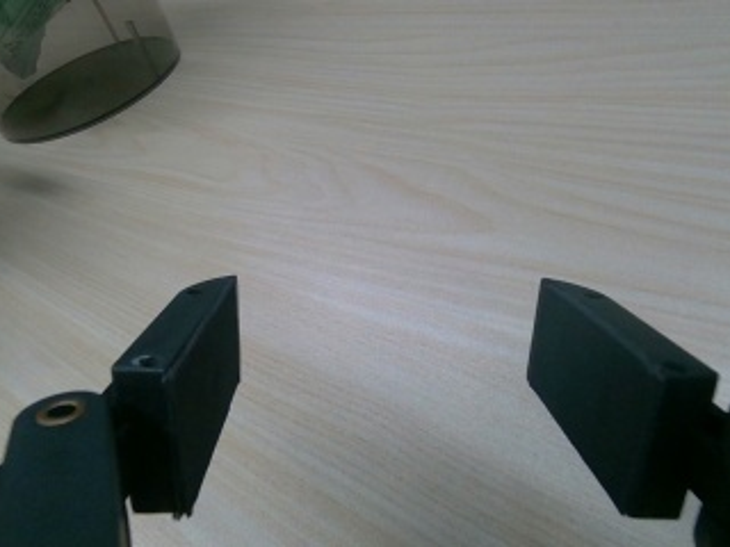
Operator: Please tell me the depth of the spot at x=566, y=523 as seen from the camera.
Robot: About 11.3 cm
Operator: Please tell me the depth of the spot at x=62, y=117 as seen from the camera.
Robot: About 30.1 cm
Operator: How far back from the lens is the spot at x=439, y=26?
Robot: About 29.1 cm
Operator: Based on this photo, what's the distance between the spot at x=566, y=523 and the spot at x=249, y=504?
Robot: About 7.8 cm
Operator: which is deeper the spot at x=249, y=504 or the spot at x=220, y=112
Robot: The spot at x=220, y=112
